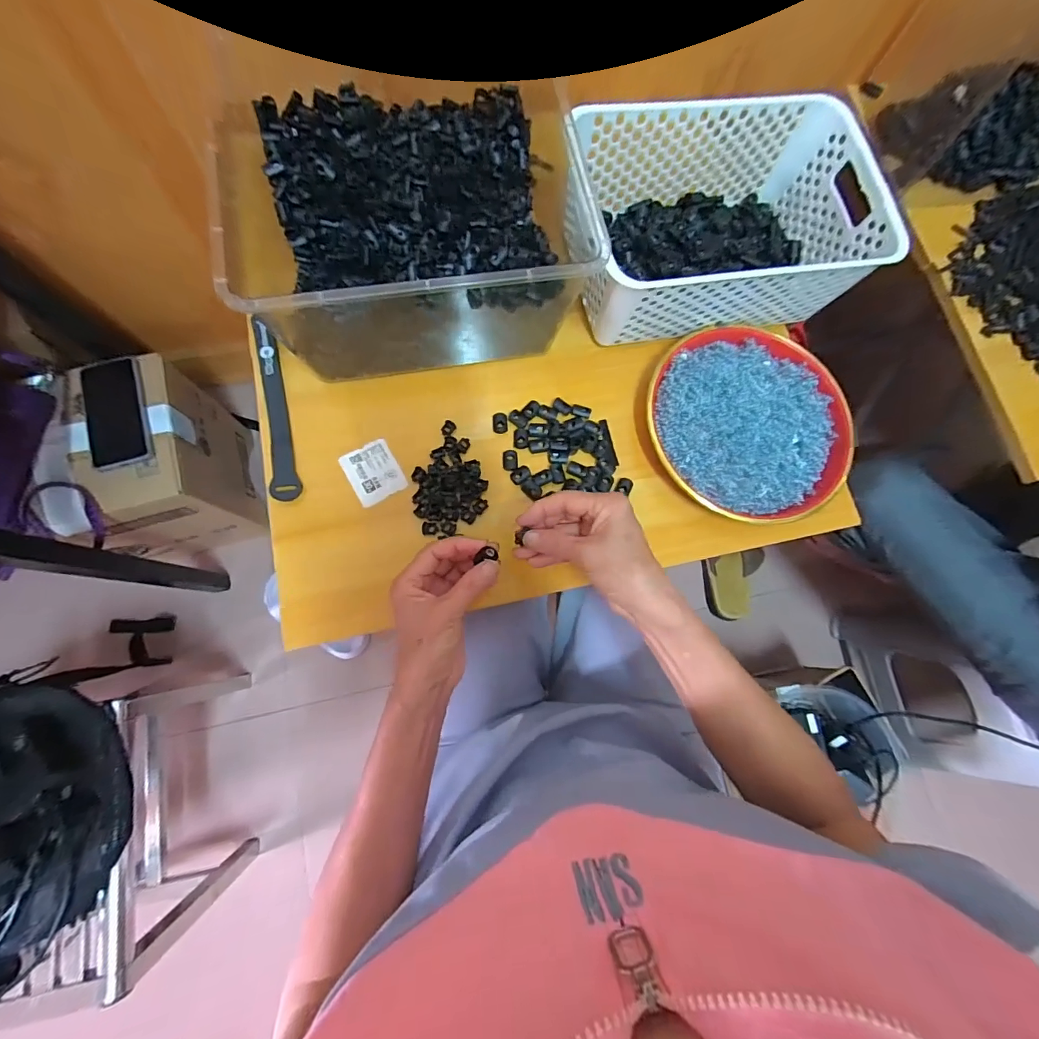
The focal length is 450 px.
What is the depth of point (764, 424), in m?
0.457
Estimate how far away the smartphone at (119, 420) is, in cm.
63.3
